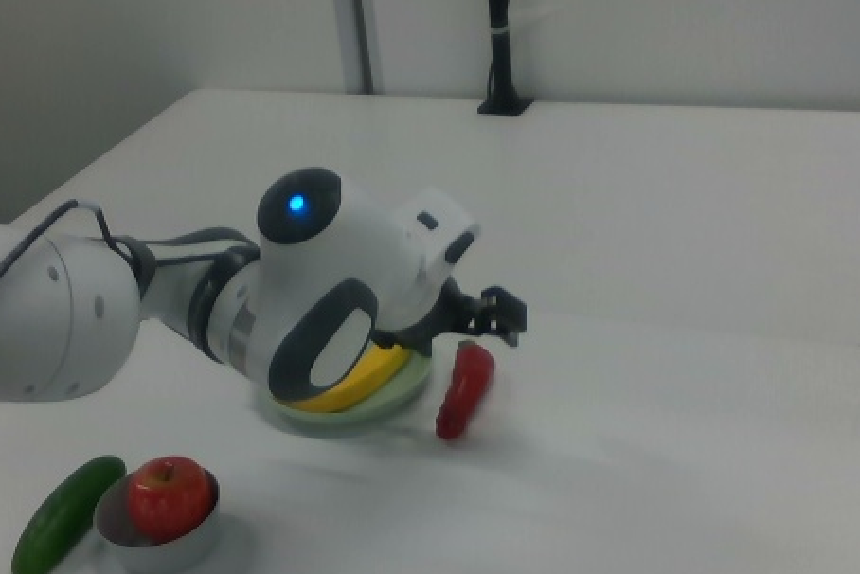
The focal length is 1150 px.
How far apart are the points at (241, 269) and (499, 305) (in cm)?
25.3
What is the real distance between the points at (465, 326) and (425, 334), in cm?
5.9
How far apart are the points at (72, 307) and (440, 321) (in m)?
0.410
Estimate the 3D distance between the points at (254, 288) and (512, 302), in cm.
28.3
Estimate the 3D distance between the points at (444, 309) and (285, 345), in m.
0.196
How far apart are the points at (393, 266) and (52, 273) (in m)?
0.317
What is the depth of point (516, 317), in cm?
107.0
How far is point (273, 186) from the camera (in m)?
0.875
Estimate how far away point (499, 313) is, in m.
1.029
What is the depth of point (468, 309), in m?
1.046
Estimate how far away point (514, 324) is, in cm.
105.5
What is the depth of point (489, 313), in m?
1.030
